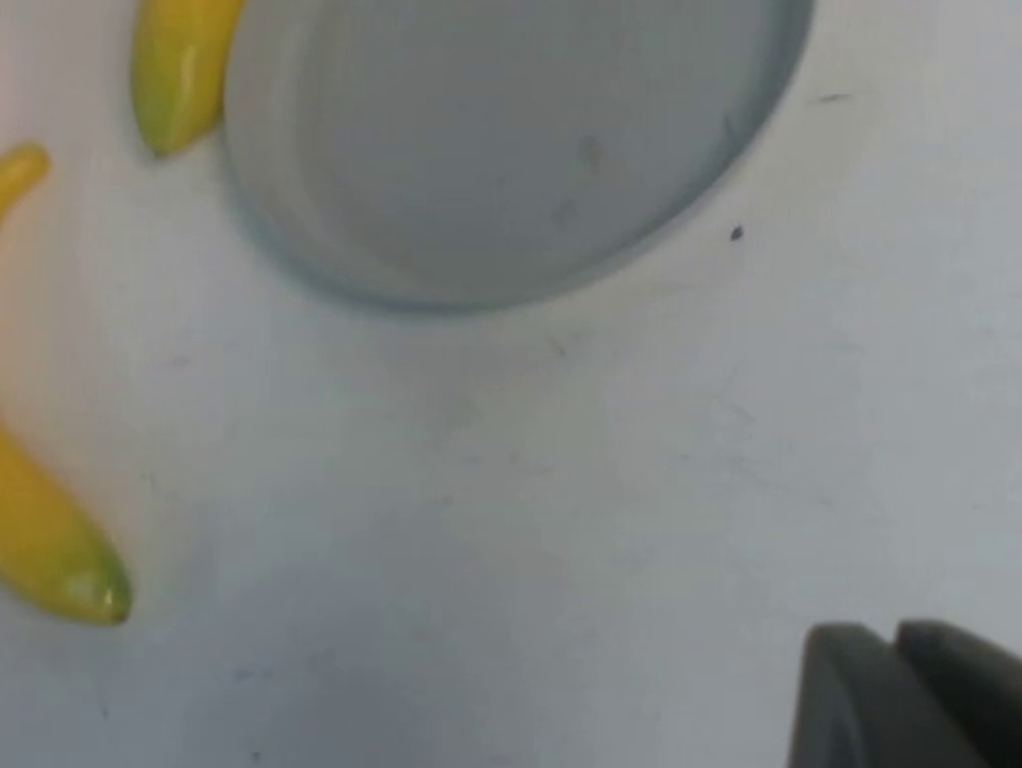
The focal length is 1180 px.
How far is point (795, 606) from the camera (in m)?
0.31
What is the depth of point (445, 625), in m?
0.34
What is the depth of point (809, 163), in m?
0.34
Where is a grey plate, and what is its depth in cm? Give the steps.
Location: (502, 138)
Opposite edges: (226, 156), (737, 156)
Span in the image = 737 - 226 = 511 px
Real span ≈ 17.2 cm
Depth = focal length × real span / span in the image = 1180 × 17.2 / 511 = 39.7 cm
